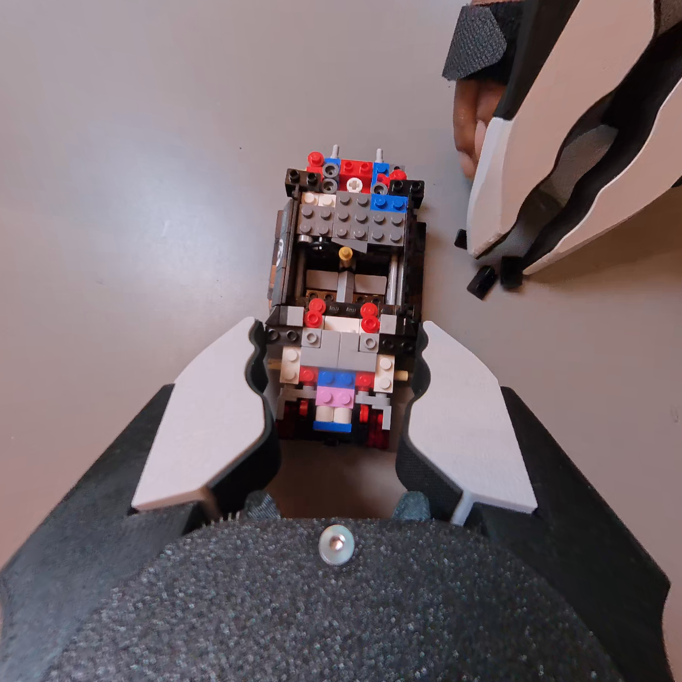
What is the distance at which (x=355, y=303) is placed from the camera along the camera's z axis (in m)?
0.132

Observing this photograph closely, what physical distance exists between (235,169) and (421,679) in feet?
0.650

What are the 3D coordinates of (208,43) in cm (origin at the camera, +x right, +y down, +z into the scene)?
(-7.9, -17.6, 17.6)

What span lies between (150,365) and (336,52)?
0.208 meters

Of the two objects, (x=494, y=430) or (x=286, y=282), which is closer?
(x=494, y=430)

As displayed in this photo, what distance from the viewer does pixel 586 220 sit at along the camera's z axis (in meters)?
0.122

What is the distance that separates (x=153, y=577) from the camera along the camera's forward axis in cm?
4.4

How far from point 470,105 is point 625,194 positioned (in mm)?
73

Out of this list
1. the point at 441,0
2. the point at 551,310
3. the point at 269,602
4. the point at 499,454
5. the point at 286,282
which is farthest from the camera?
the point at 441,0

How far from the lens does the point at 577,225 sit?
123 millimetres

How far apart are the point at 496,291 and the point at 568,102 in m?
0.077

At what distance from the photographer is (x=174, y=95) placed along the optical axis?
0.557ft

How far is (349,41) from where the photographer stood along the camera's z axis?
0.582 ft

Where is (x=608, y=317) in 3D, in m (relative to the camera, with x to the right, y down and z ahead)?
(0.137, -0.012, 0.150)

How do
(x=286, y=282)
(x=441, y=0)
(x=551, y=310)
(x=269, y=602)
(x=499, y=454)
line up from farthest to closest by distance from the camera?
(x=441, y=0) → (x=551, y=310) → (x=286, y=282) → (x=499, y=454) → (x=269, y=602)

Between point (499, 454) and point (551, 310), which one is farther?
point (551, 310)

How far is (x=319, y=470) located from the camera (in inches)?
5.38

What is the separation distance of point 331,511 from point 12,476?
147 millimetres

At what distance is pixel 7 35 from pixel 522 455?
0.333m

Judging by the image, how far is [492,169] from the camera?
4.52 inches

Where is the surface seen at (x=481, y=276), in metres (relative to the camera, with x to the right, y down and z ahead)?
(0.072, -0.032, 0.149)

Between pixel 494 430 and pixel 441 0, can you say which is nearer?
pixel 494 430

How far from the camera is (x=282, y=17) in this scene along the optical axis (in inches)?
7.07
